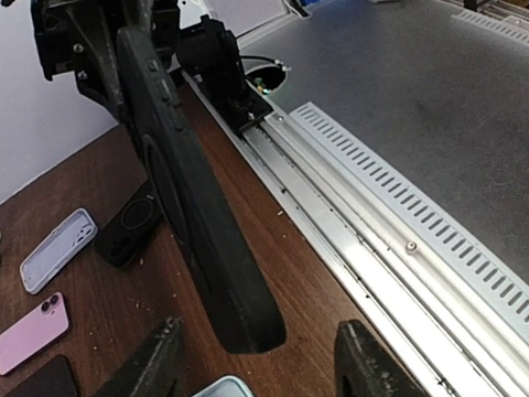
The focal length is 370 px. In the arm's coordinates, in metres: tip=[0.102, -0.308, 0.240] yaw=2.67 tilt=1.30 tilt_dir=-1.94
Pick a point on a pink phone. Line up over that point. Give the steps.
Pink phone: at (44, 324)
Spot straight below the gripper: (279, 354)
Offset right in the picture ≈ -0.382 m
Offset up in the picture ≈ 0.106 m
Picture right, in the arm's axes = (cos(yaw), sin(yaw)) = (cos(2.67), sin(2.67)) = (-0.891, 0.454)
Picture up, in the arm's axes = (-sin(yaw), cos(yaw)) = (-0.454, -0.891)
Move = offset right · picture right + offset up · picture up = -0.382 · (-0.891, 0.454) + 0.106 · (-0.454, -0.891) = (0.292, -0.268) m
New position = tip + move = (0.102, -0.308) + (0.292, -0.268) = (0.394, -0.576) m
Distance to move = √(0.292² + (-0.268)²) = 0.396 m
Lined up already (within 0.02 m)? 0.396 ≥ 0.02, so no
